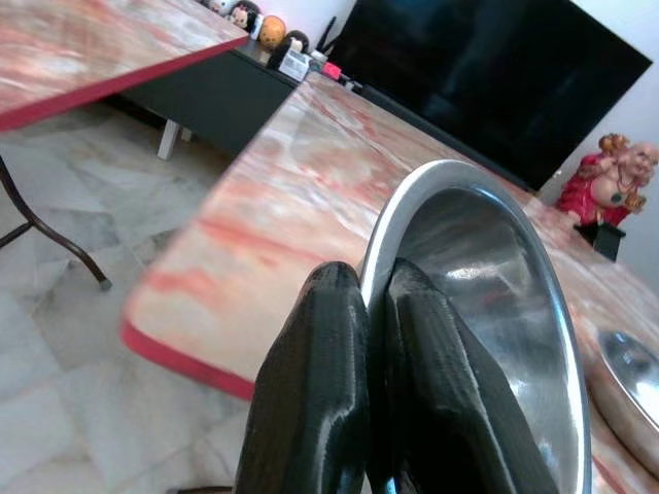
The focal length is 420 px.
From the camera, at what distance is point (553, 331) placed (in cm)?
16.7

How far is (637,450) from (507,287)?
11.64 inches

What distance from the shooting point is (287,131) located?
551 millimetres

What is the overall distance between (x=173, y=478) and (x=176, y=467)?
0.066 ft

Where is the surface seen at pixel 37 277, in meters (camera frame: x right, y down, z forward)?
(-0.735, 0.081, 1.024)

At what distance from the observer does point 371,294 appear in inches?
3.32

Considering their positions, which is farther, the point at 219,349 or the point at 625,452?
the point at 625,452

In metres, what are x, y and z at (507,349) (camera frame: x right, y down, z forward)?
(0.071, 0.042, 0.168)

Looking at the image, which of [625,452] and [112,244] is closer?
[625,452]

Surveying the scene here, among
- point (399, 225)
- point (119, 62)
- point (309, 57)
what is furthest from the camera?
point (309, 57)

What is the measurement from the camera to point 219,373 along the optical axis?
0.739 feet

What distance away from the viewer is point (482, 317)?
0.168 metres

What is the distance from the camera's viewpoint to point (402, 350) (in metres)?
0.069

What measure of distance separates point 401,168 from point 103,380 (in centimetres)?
79.9

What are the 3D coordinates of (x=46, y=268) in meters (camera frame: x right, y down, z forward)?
(-0.734, 0.059, 1.055)

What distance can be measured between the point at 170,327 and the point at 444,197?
16.8cm

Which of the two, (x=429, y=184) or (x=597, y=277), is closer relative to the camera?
(x=429, y=184)

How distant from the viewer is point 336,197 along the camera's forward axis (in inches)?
18.05

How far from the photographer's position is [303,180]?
17.68 inches

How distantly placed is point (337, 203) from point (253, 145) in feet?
0.369

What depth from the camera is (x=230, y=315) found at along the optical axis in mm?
251

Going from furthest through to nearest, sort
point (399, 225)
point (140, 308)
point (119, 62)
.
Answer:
point (119, 62)
point (140, 308)
point (399, 225)

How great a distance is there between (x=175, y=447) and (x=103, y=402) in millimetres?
184
